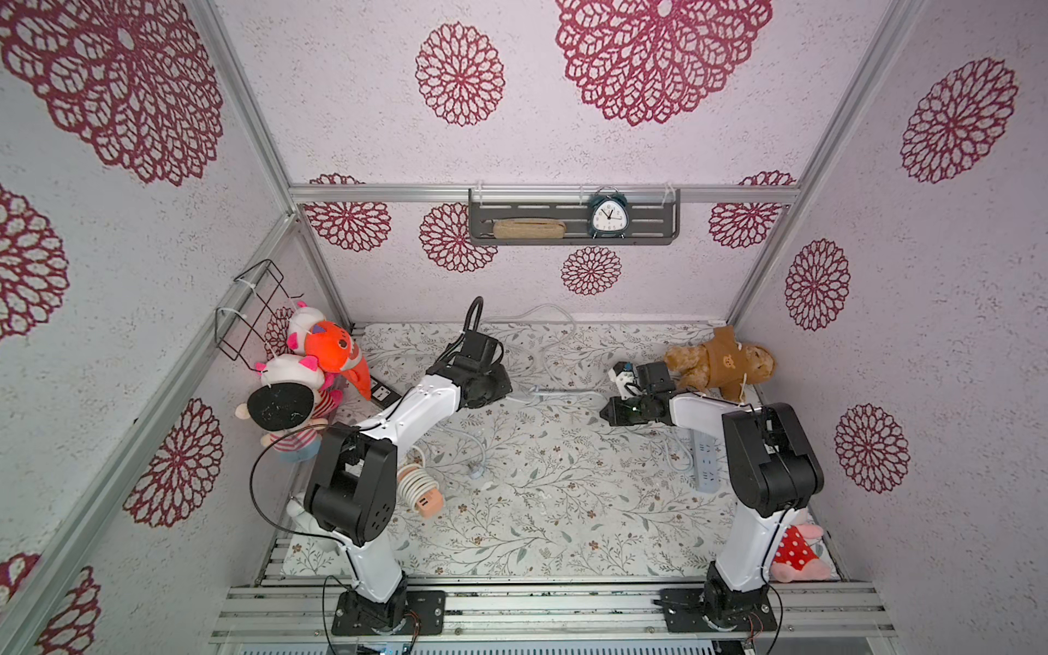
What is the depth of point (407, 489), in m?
0.85
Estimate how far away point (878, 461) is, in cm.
78.0
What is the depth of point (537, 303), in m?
1.24
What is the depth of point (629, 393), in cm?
92.4
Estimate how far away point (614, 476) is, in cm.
93.3
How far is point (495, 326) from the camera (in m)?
1.24
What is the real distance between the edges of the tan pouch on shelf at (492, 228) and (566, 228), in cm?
16.4
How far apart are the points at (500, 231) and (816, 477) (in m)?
0.72
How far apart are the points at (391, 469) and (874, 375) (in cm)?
90.3
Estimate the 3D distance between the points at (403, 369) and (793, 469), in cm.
92.5
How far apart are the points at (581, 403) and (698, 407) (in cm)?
41.9
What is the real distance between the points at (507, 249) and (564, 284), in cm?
20.2
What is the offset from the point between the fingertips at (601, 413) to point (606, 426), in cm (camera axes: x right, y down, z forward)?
1.3, 3.4, 1.0
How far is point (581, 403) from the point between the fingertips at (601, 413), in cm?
7.0
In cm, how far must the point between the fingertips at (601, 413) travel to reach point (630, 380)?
12.8
